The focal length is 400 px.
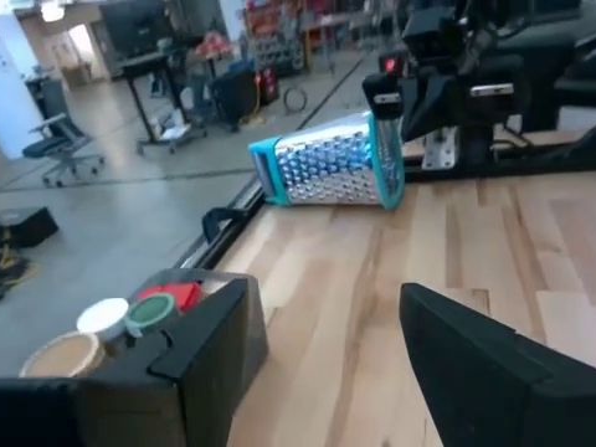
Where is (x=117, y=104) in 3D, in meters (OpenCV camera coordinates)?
(-2.449, -1.607, 5.391)

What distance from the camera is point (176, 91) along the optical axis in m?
4.40

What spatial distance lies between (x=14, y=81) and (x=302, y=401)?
18.745 feet

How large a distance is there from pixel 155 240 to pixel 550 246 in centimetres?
251.3

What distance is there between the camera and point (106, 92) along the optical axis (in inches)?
210.79

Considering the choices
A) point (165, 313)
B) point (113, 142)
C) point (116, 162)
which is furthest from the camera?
point (113, 142)

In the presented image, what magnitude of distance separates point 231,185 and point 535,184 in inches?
109.04

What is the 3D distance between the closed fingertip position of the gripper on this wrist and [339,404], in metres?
0.28

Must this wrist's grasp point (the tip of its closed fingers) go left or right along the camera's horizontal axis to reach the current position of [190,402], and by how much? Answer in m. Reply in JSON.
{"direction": "left", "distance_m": 0.025}

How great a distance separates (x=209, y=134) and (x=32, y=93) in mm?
2242

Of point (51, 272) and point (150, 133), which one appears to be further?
point (150, 133)

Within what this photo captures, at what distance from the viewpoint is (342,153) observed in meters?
0.60

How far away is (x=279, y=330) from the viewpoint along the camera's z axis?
0.45m

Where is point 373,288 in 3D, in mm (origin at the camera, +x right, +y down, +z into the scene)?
(88, 77, 475)

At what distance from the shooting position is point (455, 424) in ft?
0.26

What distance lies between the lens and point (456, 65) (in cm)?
44.8

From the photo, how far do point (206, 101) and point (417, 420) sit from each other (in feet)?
15.69

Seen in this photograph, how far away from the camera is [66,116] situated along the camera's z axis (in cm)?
417.6

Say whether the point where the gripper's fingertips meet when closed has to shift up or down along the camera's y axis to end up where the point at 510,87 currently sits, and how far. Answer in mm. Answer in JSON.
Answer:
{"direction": "up", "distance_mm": 159}

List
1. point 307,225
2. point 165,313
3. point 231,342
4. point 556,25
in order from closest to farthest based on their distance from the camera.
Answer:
point 231,342
point 165,313
point 307,225
point 556,25

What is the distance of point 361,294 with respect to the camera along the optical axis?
47.1 cm

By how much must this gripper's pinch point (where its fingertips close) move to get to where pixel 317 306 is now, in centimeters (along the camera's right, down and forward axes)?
(1.5, 7.6, 35.9)

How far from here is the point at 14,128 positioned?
480.0cm

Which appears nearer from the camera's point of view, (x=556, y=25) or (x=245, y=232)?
(x=245, y=232)

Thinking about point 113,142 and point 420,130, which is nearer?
point 420,130

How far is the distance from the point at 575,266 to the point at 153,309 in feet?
1.43

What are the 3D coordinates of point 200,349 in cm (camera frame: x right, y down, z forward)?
(-1.7, 2.1, 6.8)
